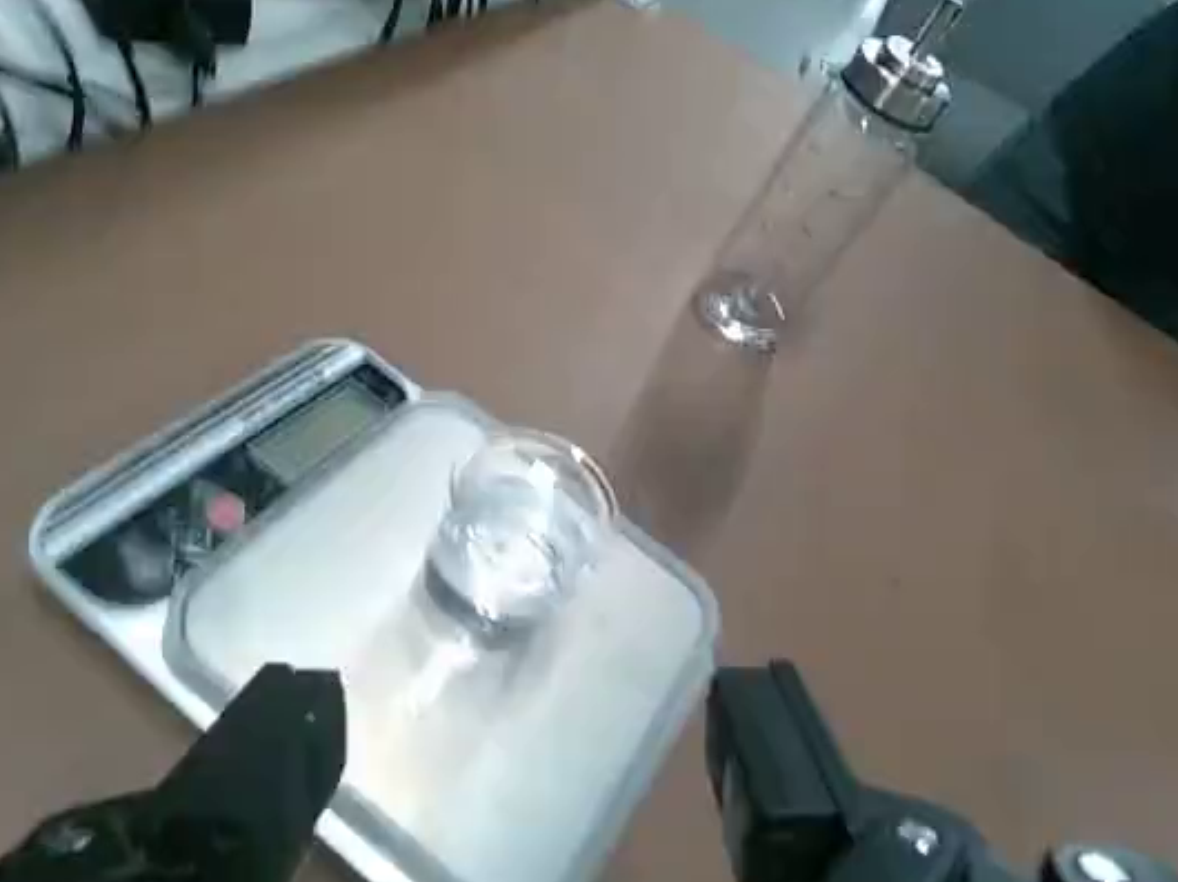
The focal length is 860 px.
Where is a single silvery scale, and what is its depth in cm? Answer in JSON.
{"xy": [314, 600], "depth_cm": 27.1}
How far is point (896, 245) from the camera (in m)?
0.66
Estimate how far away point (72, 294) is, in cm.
34.6
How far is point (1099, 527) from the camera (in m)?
0.52
